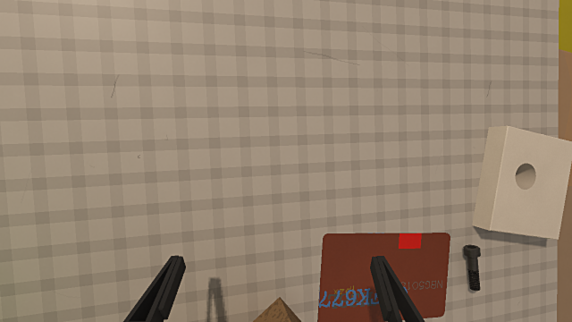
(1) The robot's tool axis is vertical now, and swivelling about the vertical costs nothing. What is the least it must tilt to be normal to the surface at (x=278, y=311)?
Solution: 90°
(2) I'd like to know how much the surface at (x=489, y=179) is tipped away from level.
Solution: 90°
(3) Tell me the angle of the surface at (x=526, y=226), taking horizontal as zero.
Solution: 0°
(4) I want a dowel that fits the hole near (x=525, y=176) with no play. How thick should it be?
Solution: 0.7 inches
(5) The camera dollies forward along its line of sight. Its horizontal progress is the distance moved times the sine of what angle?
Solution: 14°
